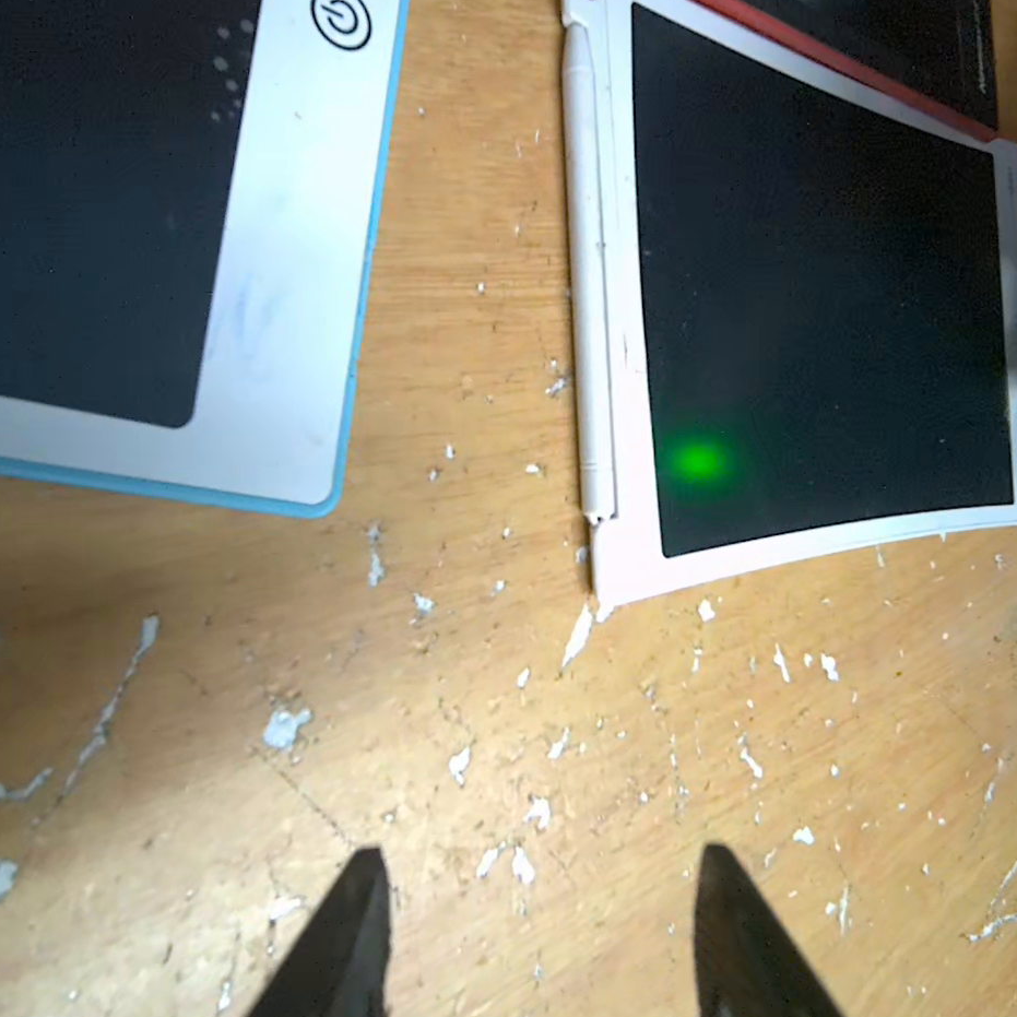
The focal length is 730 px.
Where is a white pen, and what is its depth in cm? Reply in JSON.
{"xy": [578, 67], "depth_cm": 18.8}
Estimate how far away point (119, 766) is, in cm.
12.9
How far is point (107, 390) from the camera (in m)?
0.129
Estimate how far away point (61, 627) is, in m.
0.125
